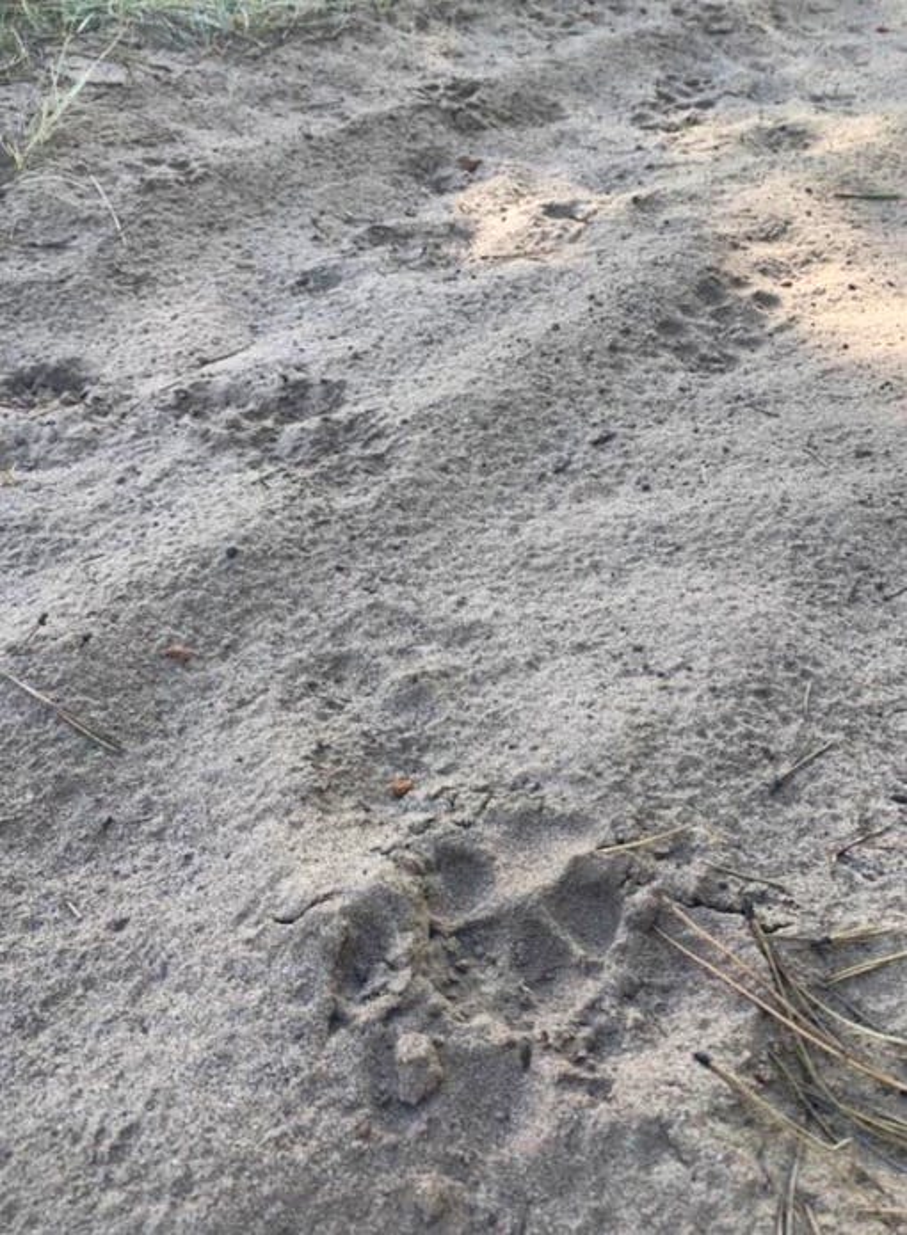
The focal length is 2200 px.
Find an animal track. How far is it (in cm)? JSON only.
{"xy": [278, 414], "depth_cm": 113.5}
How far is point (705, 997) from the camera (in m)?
0.86
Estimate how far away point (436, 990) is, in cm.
86.4
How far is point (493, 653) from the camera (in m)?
0.99
